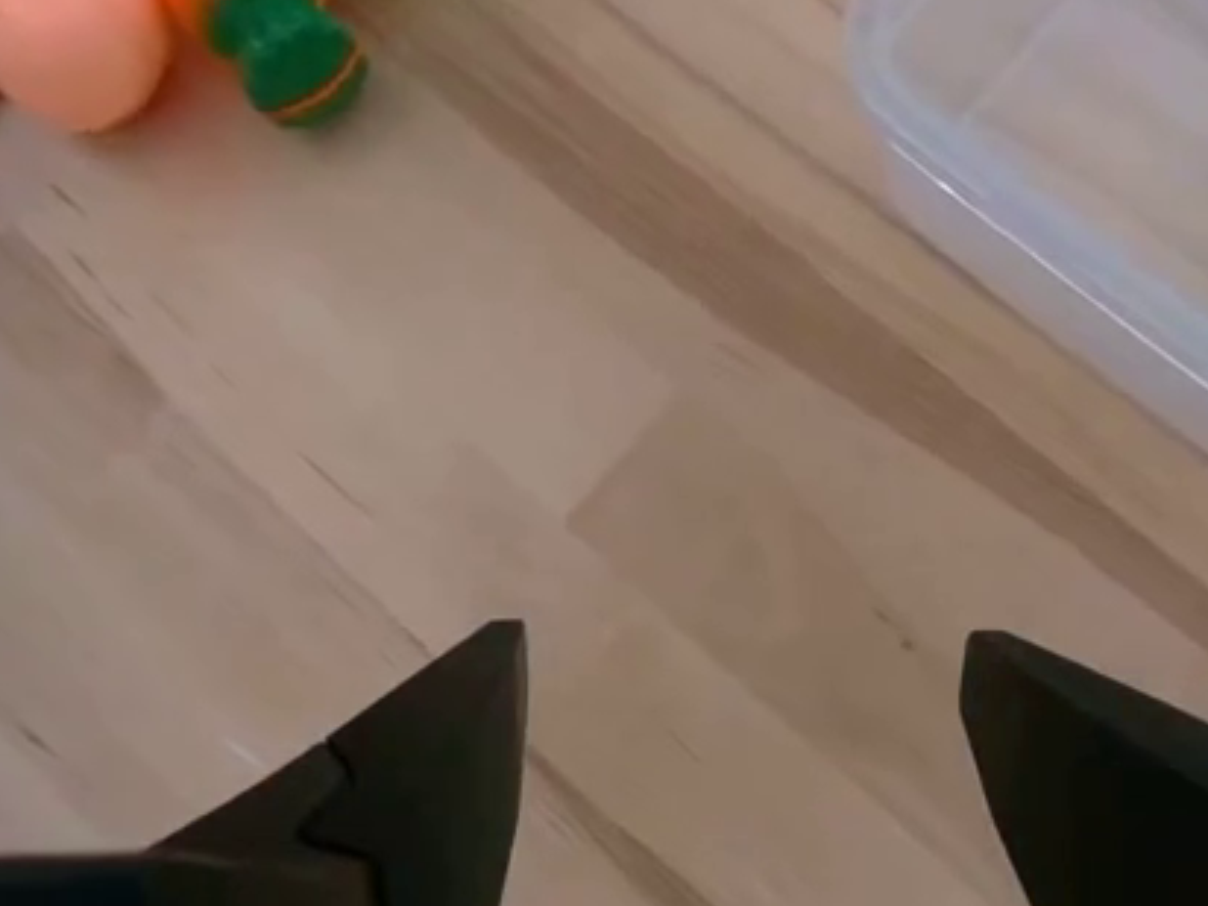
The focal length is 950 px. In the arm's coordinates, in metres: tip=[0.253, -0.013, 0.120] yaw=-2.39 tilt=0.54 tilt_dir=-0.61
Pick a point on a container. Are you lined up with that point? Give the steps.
Container: pixel (1183, 265)
Spot straight below the gripper: (755, 667)
Offset right in the image: about 0.111 m
Offset up in the image: about 0.101 m
Image right, in the arm's axes = (cos(yaw), sin(yaw)) = (cos(-2.39), sin(-2.39)) = (-0.731, -0.683)
Image up, in the arm's axes = (-sin(yaw), cos(yaw)) = (0.683, -0.731)
Move = offset right * image right + offset up * image up = 0.111 * (-0.731, -0.683) + 0.101 * (0.683, -0.731) = (-0.012, -0.150) m
New position = tip + move = (0.253, -0.013) + (-0.012, -0.150) = (0.241, -0.163) m
Length of the move = sqrt((-0.012)^2 + (-0.150)^2) = 0.150 m
Lined up (within 0.02 m)? 0.150 >= 0.02, so no
